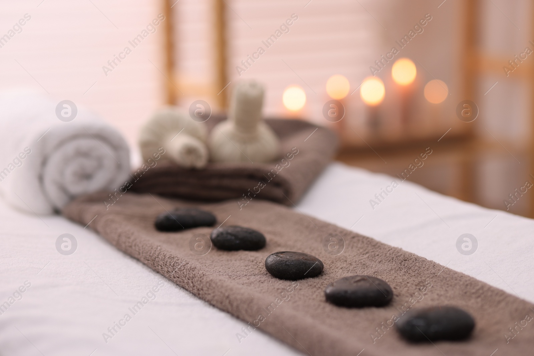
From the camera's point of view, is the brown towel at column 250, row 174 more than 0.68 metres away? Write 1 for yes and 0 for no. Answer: 1
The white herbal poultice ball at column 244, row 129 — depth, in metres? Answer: About 1.17 metres
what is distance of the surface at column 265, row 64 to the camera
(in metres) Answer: About 1.89 metres
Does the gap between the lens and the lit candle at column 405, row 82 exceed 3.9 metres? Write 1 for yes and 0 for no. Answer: 0
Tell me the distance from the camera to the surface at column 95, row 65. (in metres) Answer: About 1.89 metres
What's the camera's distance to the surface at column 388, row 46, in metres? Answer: About 2.01 metres
